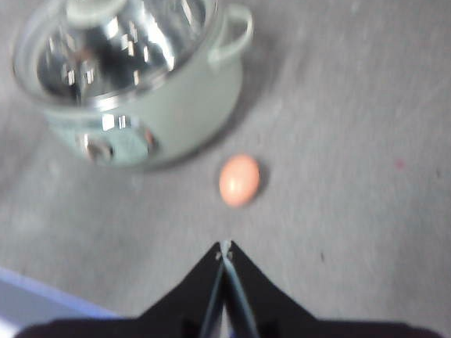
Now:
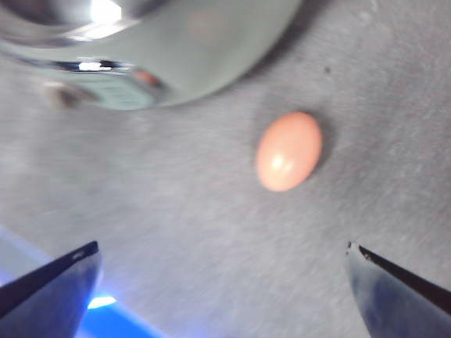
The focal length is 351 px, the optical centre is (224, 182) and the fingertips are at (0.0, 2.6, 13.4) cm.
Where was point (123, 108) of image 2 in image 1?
[127, 162]
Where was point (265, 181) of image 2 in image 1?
[226, 201]
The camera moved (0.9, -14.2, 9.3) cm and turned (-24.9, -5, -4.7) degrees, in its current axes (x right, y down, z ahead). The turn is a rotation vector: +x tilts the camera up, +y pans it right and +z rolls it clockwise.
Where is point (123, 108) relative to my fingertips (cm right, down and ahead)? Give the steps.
In image 1: (127, 162)
Lens distortion: small
With the camera's turn undone = (127, 162) rotated by (24.9, 5, 4.7) degrees = (158, -12)
Disparity in y = -12 - 108 = -120 px
Pixels from centre = -12 - 182 = -194 px
Depth = (focal length * move down - pixels from centre * move ahead) / disparity = (351 * (-14.2) - (-194) * 9.3) / (-120) = (-4984.2 - (-1804.2)) / (-120) = -3180 / (-120) = 26.5 cm
Right of the camera = (x - centre x) * depth / focal length = (123 - 224) * 26.5 / 351 = -7.6 cm
Down from the camera = (y - centre y) * depth / focal length = (108 - 182) * 26.5 / 351 = -5.6 cm
Offset = (right, down, depth) - fingertips = (-7.6, -5.6, 26.5) - (0.0, 2.6, 13.4) = (-7.6, -8.2, 13.1) cm
Between the fingers? no
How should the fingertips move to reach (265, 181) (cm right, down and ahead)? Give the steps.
In image 1: (226, 201)
Lens distortion: small
With the camera's turn undone = (226, 201) rotated by (24.9, 5, 4.7) degrees = (264, 43)
Disparity in y = 43 - 181 = -138 px
Pixels from centre = 43 - 182 = -139 px
Depth = (focal length * move down - pixels from centre * move ahead) / disparity = (351 * (-14.2) - (-139) * 9.3) / (-138) = (-4984.2 - (-1292.7)) / (-138) = -3691.5 / (-138) = 26.8 cm
Right of the camera = (x - centre x) * depth / focal length = (265 - 224) * 26.8 / 351 = 3.1 cm
Down from the camera = (y - centre y) * depth / focal length = (181 - 182) * 26.8 / 351 = -0.1 cm
Offset = (right, down, depth) - fingertips = (3.1, -0.1, 26.8) - (0.0, 2.6, 13.4) = (3.1, -2.7, 13.4) cm
Between the fingers? no
